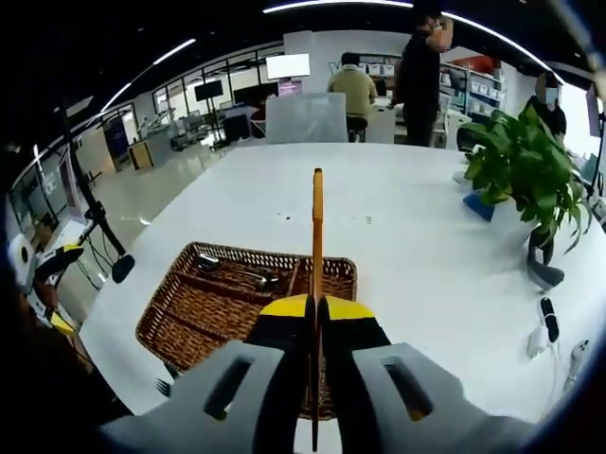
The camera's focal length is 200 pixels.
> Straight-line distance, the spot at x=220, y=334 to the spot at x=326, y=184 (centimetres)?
52.2
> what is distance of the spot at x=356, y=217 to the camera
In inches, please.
19.7
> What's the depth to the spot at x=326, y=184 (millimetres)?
642
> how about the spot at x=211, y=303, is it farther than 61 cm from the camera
no
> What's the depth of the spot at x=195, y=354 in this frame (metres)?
0.220
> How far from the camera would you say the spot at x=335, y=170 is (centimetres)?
72.2
